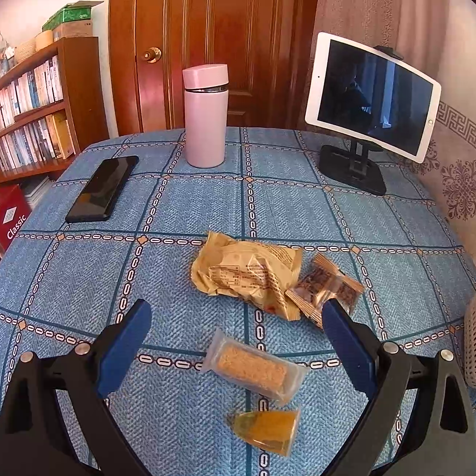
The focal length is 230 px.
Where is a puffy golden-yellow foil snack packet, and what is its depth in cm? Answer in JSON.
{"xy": [254, 271], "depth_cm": 17.8}
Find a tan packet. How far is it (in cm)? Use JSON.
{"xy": [325, 283], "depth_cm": 18.8}
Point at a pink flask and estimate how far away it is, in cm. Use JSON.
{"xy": [207, 81], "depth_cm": 24.2}
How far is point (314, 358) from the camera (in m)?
0.162
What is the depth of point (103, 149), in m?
0.395
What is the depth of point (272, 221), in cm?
27.0
